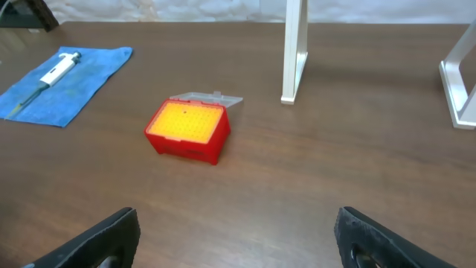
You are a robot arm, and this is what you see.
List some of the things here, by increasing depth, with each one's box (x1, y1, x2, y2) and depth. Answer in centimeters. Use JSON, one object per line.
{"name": "white metal stand", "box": [440, 20, 476, 130], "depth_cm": 39.1}
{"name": "red pipette tip box", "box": [144, 99, 231, 165], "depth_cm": 39.3}
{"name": "white metal stand", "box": [281, 0, 308, 104], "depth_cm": 41.6}
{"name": "blue cloth", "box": [0, 47, 132, 127], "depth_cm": 59.2}

